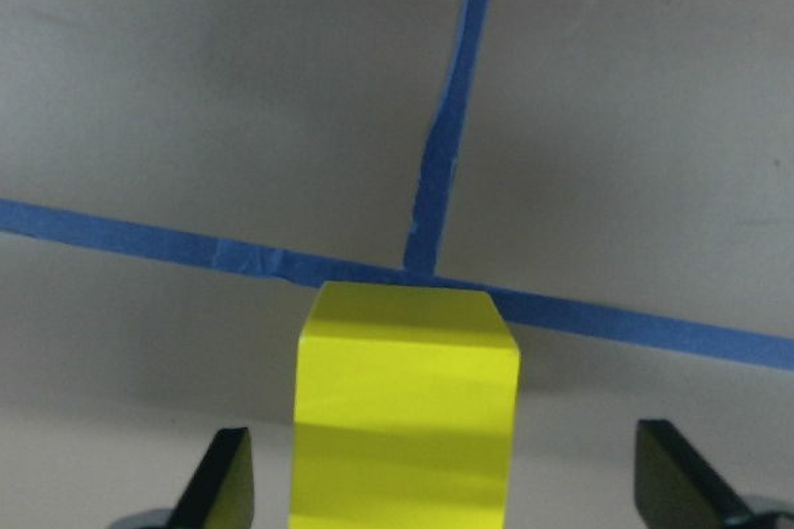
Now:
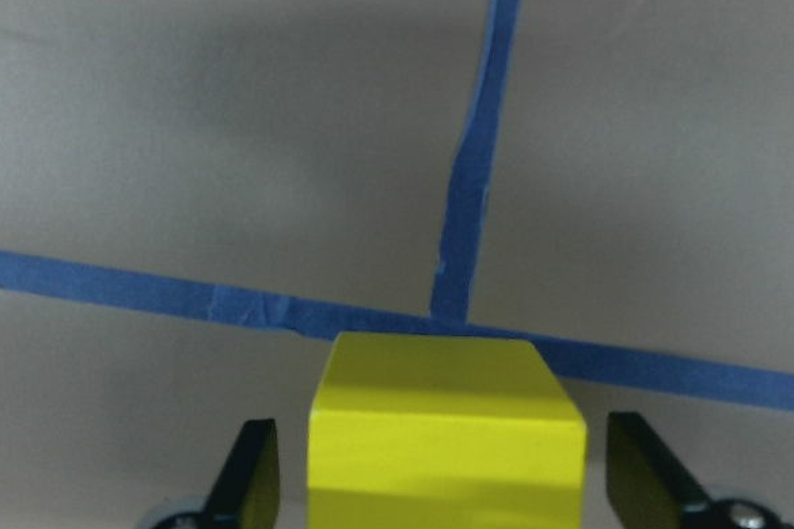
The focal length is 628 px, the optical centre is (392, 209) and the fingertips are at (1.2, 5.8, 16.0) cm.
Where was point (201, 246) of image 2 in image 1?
[207, 204]
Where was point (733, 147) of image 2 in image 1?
[667, 130]
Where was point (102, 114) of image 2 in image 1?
[122, 86]
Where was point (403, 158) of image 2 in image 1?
[384, 131]
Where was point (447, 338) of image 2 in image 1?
[416, 288]
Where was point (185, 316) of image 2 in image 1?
[192, 265]
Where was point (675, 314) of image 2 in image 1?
[611, 270]
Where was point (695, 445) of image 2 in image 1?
[623, 383]
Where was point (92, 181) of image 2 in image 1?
[114, 145]
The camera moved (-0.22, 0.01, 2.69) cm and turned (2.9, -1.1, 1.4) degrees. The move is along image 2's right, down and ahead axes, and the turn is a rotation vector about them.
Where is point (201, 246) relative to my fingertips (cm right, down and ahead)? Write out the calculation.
Same point in image 1: (207, 204)
Lens distortion: small
Without the rotation = (207, 204) rotated by (-2.9, 1.1, -1.4) degrees = (220, 240)
Disparity in x = 220 - 201 = 19 px
Pixels from centre = 220 - 392 = -172 px
Depth = (focal length × move right - pixels from centre × move ahead) / disparity = (628 × (-0.22) - (-172) × 2.69) / 19 = (-138.16 - (-462.68)) / 19 = 324.52 / 19 = 17.1 cm
Right of the camera = (x - centre x) × depth / focal length = (201 - 392) × 17.1 / 628 = -5.2 cm
Down from the camera = (y - centre y) × depth / focal length = (246 - 209) × 17.1 / 628 = 1.0 cm
Offset = (right, down, depth) - fingertips = (-5.2, 1.0, 17.1) - (1.2, 5.8, 16.0) = (-6.4, -4.8, 1.1) cm
Between the fingers? no
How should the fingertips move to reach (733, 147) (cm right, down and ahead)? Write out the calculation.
Same point in image 1: (667, 130)
Lens distortion: small
Without the rotation = (667, 130) rotated by (-2.9, 1.1, -1.4) degrees = (678, 155)
Disparity in x = 678 - 733 = -55 px
Pixels from centre = 678 - 392 = 286 px
Depth = (focal length × move right - pixels from centre × move ahead) / disparity = (628 × (-0.22) - 286 × 2.69) / (-55) = (-138.16 - 769.34) / (-55) = -907.5 / (-55) = 16.5 cm
Right of the camera = (x - centre x) × depth / focal length = (733 - 392) × 16.5 / 628 = 9.0 cm
Down from the camera = (y - centre y) × depth / focal length = (147 - 209) × 16.5 / 628 = -1.6 cm
Offset = (right, down, depth) - fingertips = (9.0, -1.6, 16.5) - (1.2, 5.8, 16.0) = (7.8, -7.4, 0.5) cm
Between the fingers? no
